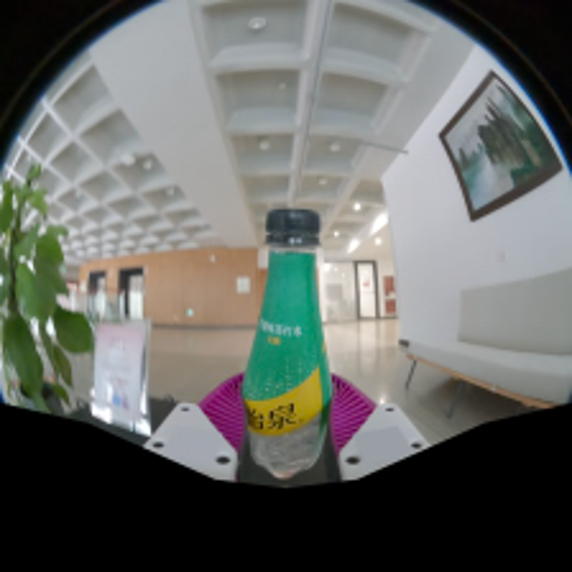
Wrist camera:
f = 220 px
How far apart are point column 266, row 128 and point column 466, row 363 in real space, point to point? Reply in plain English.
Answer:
About 3.19 m apart.
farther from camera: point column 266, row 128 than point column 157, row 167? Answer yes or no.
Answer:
No
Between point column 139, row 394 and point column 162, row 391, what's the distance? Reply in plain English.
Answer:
About 1.42 m, straight-line.
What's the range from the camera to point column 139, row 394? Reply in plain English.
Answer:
Roughly 0.45 m.
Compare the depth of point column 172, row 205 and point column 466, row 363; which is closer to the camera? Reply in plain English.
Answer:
Going with point column 466, row 363.
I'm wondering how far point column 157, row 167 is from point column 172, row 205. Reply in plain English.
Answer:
roughly 1.20 m
